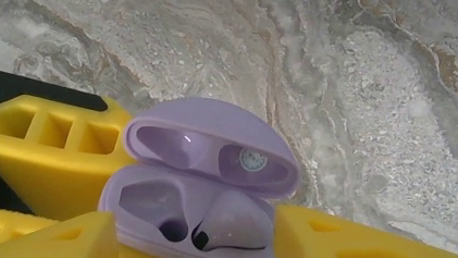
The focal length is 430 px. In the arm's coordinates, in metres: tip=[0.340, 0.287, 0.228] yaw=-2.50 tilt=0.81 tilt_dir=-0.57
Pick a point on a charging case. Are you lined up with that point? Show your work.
Charging case: at (199, 208)
Going straight down, the gripper lands at: (210, 224)
Error right in the picture: about -0.003 m
Error up in the picture: about 0.004 m
Picture right, in the arm's axes = (cos(yaw), sin(yaw)) = (cos(-2.50), sin(-2.50)) = (-0.801, -0.598)
Picture up, in the arm's axes = (-sin(yaw), cos(yaw)) = (0.598, -0.801)
Move = error right * picture right + error up * picture up = -0.003 * (-0.801, -0.598) + 0.004 * (0.598, -0.801) = (0.005, -0.001) m
Target = tip + move = (0.340, 0.287) + (0.005, -0.001) = (0.345, 0.286) m
Length of the move = sqrt(0.005^2 + (-0.001)^2) = 0.005 m
Lined up (within 0.02 m)? 0.005 < 0.02, so yes
